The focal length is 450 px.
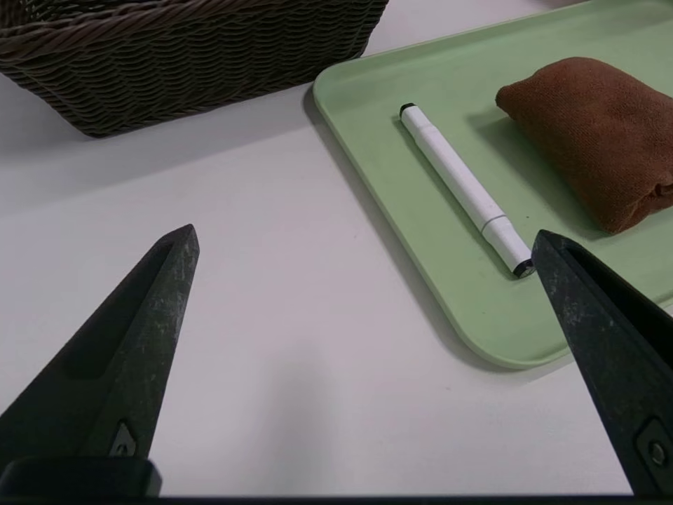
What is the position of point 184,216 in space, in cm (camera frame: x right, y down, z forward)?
(-9.8, -2.3, 29.1)

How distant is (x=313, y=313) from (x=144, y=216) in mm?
131

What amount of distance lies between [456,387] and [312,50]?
0.835 ft

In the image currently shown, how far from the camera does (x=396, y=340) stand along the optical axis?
24.6cm

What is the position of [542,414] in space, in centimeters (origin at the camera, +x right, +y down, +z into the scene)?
(10.3, 8.1, 22.5)

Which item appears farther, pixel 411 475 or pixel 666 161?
pixel 666 161

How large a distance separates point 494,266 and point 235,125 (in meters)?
0.211

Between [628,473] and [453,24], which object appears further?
[453,24]

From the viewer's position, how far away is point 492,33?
1.300 feet

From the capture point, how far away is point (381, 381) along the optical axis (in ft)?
0.766

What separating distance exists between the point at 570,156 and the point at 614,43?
7.79 inches

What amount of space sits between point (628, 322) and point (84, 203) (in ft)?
1.016

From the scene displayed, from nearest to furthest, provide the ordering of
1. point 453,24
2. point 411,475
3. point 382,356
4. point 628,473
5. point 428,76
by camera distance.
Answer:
point 628,473 < point 411,475 < point 382,356 < point 428,76 < point 453,24

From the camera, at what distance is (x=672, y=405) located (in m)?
0.072

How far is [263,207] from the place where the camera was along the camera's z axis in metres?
0.296

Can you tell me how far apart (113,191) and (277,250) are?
0.123 m

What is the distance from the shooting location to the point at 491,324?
0.249m

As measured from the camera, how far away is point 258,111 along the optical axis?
349mm

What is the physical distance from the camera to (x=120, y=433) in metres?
0.074

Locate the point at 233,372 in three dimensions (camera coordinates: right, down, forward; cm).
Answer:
(-5.4, 6.3, 23.5)

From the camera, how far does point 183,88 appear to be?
31.7cm

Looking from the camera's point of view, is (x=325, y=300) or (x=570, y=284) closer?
(x=570, y=284)

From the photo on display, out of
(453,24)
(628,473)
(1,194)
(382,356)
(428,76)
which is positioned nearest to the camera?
(628,473)
